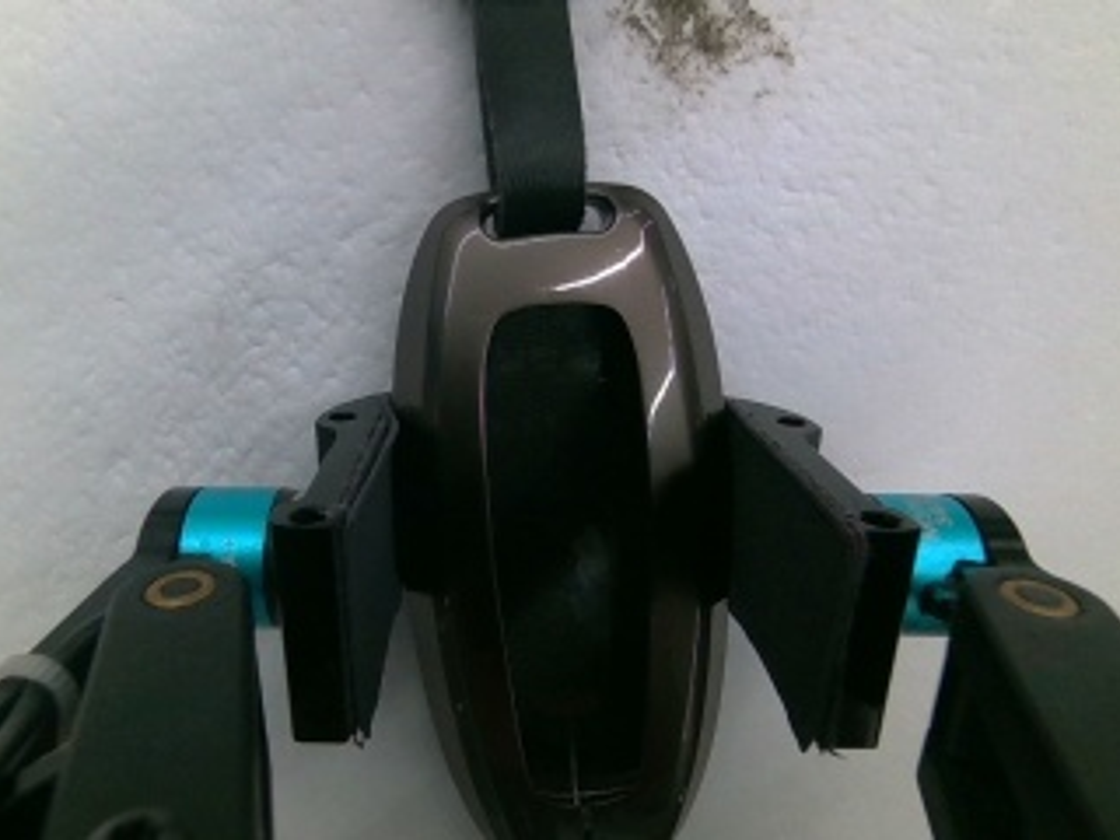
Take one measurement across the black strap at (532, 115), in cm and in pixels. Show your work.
Physical size ≈ 1.0 cm
Edges: (485, 121), (579, 110)
Size in pixels = sqrt((579 - 485)^2 + (121 - 110)^2) = 95 px
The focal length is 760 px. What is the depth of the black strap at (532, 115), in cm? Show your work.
Distance = focal length * physical size / size in pixels = 760 * 1.0 / 95 = 8.0 cm
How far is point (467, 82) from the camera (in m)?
0.10
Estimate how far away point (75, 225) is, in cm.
10.3
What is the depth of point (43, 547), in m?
0.11
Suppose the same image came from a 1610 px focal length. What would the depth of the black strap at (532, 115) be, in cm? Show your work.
Distance = focal length * physical size / size in pixels = 1610 * 1.0 / 95 = 16.9 cm
